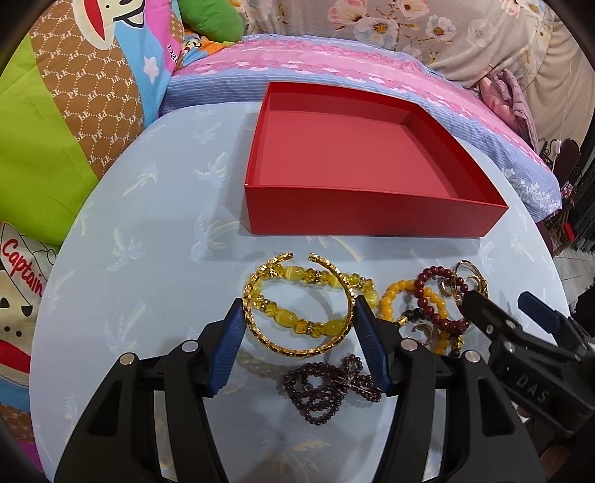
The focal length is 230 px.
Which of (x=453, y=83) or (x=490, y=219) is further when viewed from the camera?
(x=453, y=83)

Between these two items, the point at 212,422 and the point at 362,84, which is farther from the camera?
the point at 362,84

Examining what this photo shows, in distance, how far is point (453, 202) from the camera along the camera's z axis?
0.484 ft

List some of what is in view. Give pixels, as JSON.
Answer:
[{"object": "open gold cuff bangle", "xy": [298, 305]}]

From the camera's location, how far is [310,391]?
0.363 feet

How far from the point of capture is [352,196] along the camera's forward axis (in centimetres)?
14.2

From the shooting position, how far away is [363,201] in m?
0.147

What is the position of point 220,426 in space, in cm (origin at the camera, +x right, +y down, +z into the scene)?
(-4.5, 10.7, 9.4)

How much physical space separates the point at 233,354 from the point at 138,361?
1.65 inches

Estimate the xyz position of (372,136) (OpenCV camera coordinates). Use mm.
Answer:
(104, -144, 280)

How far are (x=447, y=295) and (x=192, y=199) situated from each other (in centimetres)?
23.5

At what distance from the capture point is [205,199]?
0.628ft

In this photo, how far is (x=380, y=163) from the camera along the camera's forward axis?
243mm

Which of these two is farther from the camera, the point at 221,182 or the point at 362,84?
the point at 362,84

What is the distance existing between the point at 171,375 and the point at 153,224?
6.10 inches

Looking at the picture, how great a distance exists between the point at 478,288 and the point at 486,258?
49 millimetres

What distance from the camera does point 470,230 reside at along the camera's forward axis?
18.2 cm

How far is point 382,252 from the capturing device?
0.172 meters
